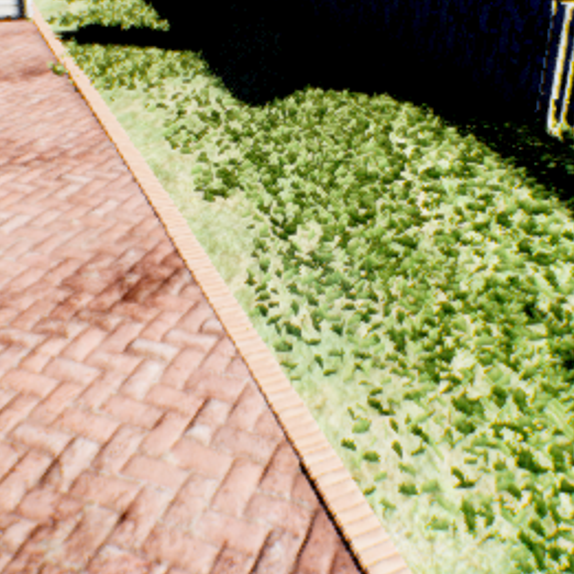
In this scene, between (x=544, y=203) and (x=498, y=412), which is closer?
(x=498, y=412)

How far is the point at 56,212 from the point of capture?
5926mm

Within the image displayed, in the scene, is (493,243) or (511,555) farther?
(493,243)

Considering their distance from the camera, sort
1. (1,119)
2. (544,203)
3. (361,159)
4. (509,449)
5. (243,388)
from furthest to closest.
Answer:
(1,119)
(361,159)
(544,203)
(243,388)
(509,449)

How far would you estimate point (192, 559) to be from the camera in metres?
3.45

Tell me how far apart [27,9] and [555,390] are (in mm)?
11109

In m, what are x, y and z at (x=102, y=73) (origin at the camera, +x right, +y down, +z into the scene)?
(-2.49, -2.91, 9.08)

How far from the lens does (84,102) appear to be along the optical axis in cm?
826

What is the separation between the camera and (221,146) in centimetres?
704

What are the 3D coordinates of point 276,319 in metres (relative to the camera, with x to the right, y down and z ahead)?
(-0.07, 0.18, 4.85)

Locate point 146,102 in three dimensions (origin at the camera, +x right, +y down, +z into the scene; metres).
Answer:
(-1.74, -2.32, 8.41)

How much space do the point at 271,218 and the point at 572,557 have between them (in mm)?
3219

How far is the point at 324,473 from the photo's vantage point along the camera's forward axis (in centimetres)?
376

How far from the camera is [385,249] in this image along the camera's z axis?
18.0 ft

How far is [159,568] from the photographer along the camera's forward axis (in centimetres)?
340

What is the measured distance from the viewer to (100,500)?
3.66 meters

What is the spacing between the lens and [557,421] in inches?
167

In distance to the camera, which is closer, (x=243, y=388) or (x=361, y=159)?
(x=243, y=388)

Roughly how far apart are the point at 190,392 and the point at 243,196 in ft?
7.91

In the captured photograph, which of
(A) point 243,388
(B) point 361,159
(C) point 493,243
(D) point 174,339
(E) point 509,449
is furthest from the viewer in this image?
(B) point 361,159

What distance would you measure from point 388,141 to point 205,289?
3000 mm

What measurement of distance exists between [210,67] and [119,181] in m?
3.69

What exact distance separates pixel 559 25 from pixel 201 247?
456 cm
